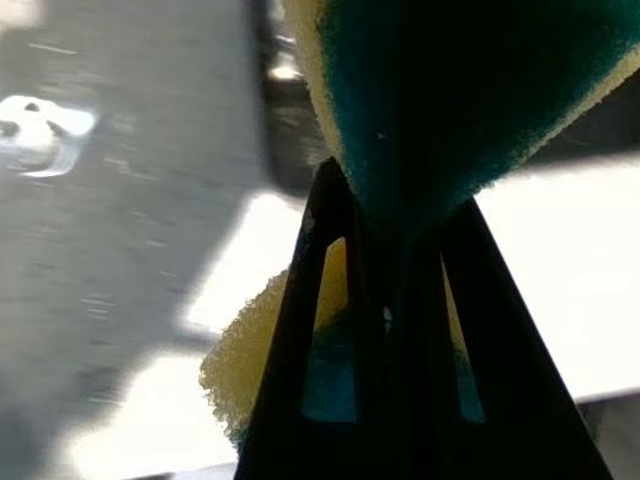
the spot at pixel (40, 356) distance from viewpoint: 11.5 inches
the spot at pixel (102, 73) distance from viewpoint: 10.7 inches
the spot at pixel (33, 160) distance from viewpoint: 10.8 inches
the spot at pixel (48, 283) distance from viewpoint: 11.3 inches
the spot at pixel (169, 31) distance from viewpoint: 10.7 inches
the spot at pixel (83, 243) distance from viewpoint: 11.2 inches
